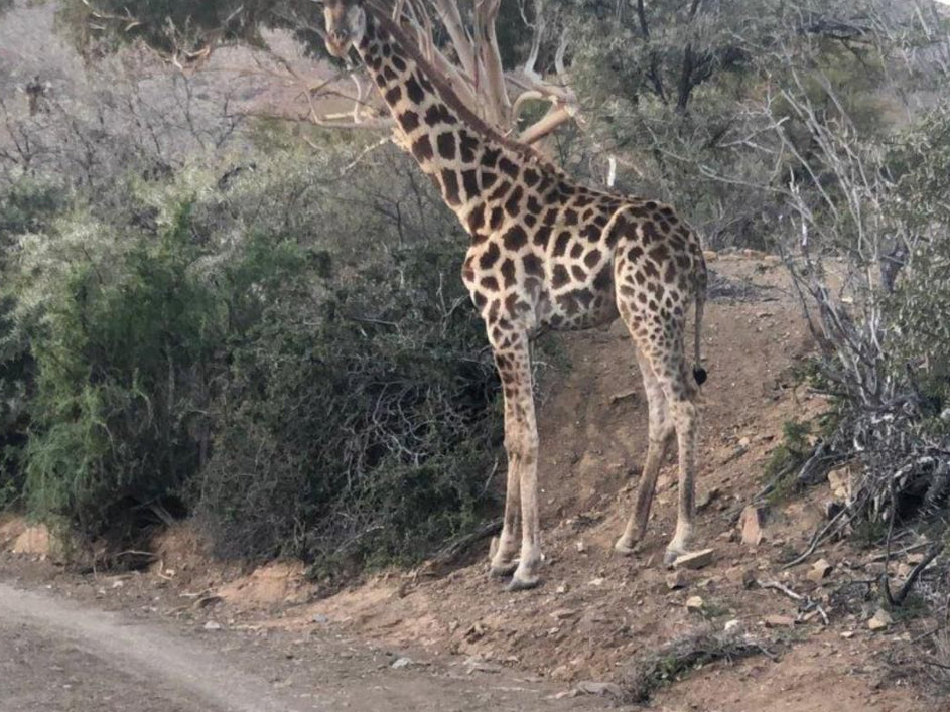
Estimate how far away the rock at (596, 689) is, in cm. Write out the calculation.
Edges: (574, 687), (618, 690)
True span: about 22.1 cm
Apparent span = sqrt((618 - 574)^2 + (690 - 687)^2) = 44 px
Focal length: about 1560 px
Distance = focal length * true span / apparent span = 1560 * 22.1 / 44 = 783.5 cm
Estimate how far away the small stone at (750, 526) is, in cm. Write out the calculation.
Edges: (750, 505), (753, 547)
True span: about 25.2 cm
Apparent span = sqrt((753 - 750)^2 + (547 - 505)^2) = 42 px
Distance = focal length * true span / apparent span = 1560 * 25.2 / 42 = 936.0 cm
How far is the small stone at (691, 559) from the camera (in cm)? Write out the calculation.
Edges: (670, 564), (713, 556)
True span: about 25.6 cm
Apparent span = sqrt((713 - 670)^2 + (564 - 556)^2) = 44 px
Distance = focal length * true span / apparent span = 1560 * 25.6 / 44 = 907.6 cm
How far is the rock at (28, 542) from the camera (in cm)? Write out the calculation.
Edges: (10, 547), (52, 547)
True span: about 33.5 cm
Apparent span = 52 - 10 = 42 px
Distance = focal length * true span / apparent span = 1560 * 33.5 / 42 = 1244.3 cm
